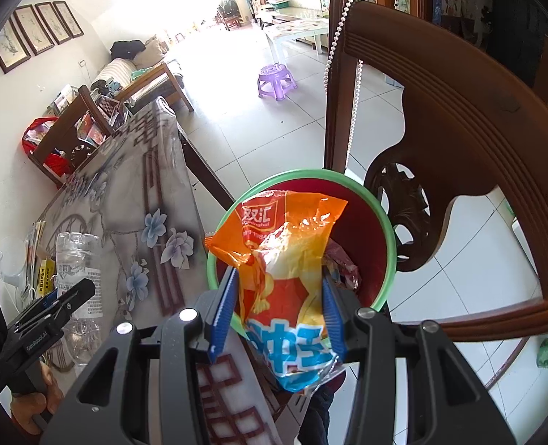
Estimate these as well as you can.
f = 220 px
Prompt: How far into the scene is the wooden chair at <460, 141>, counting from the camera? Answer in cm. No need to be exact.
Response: 14 cm

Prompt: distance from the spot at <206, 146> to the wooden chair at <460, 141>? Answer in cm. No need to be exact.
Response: 162 cm

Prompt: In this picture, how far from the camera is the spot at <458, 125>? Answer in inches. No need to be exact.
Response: 5 in

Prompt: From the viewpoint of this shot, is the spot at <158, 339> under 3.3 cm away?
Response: No

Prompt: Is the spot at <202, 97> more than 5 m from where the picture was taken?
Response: No

